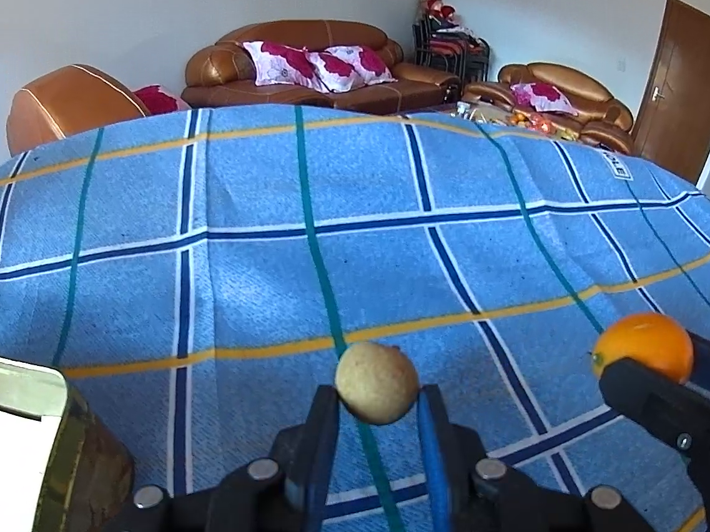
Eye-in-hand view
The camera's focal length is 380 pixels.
[request] What does the small yellow-green fruit at [376, 376] measure across (cm)?
[reply] Approximately 2.6 centimeters.
[request] Work out how far the small yellow-green fruit at [376, 376] is from the camera's viewpoint. Answer in cm.
[reply] Approximately 11.1 centimeters.
[request] Judging from the image, how far is the blue checked cloth at [143, 258] from the small yellow-green fruit at [376, 376] (cm)?
[reply] Approximately 16.6 centimeters.
[request] How far is the blue checked cloth from where the picture was taken (cm)?
[reply] Approximately 19.3 centimeters.
